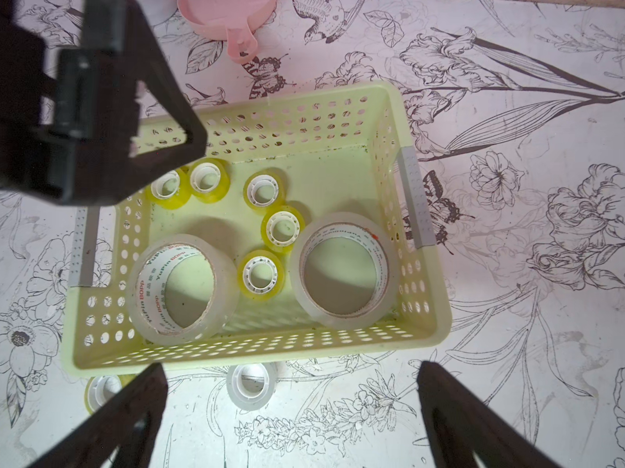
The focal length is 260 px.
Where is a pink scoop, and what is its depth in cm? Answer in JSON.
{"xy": [223, 20], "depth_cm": 37.4}
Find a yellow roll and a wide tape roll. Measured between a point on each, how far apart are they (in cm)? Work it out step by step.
Yellow roll: pixel (259, 257), depth: about 27.6 cm
Wide tape roll: pixel (350, 226), depth: about 25.3 cm
Gap in the image plane: about 9.5 cm
Depth gap = 27.6 - 25.3 = 2.3 cm
Total distance = sqrt(gap in the image plane^2 + depth gap^2) = sqrt(9.5^2 + 2.3^2) = 9.8 cm
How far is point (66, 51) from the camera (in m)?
0.090
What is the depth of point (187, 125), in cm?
15.8
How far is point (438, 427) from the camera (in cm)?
8.7
